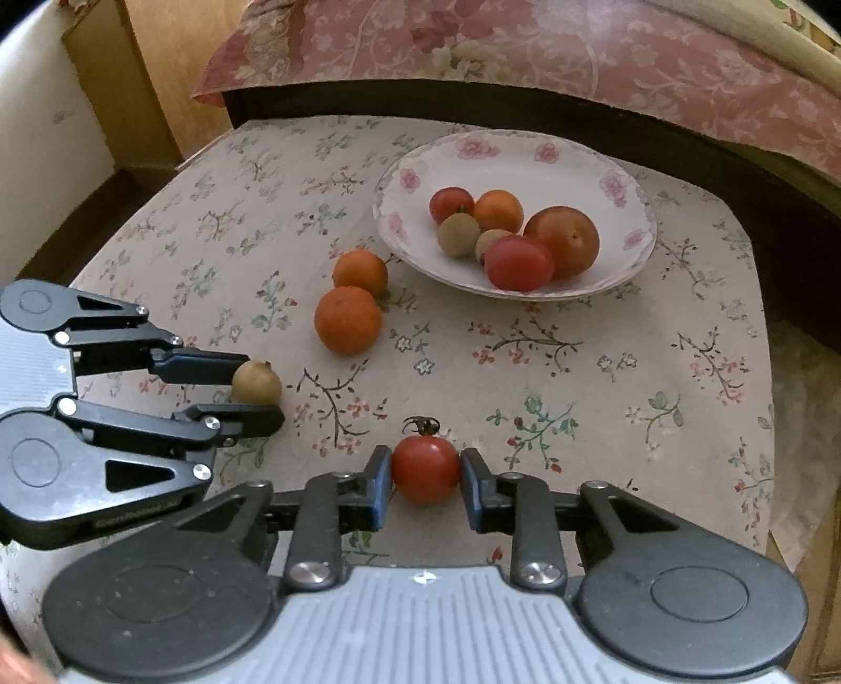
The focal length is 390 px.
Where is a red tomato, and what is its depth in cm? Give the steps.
Position in the image: (521, 264)
Endpoints: (484, 258), (554, 267)
Apparent span = sqrt((554 - 484)^2 + (267 - 258)^2) = 71 px
Actual span ≈ 3.5 cm
Depth = focal length * actual span / apparent span = 390 * 3.5 / 71 = 19.2 cm
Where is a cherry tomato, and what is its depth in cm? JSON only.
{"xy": [424, 461], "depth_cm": 13.4}
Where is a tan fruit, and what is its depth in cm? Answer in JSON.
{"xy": [255, 383], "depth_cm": 18.0}
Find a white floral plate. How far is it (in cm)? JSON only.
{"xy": [544, 169], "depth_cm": 26.8}
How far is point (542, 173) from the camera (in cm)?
26.8
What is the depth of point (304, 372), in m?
0.210
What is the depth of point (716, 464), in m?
0.155
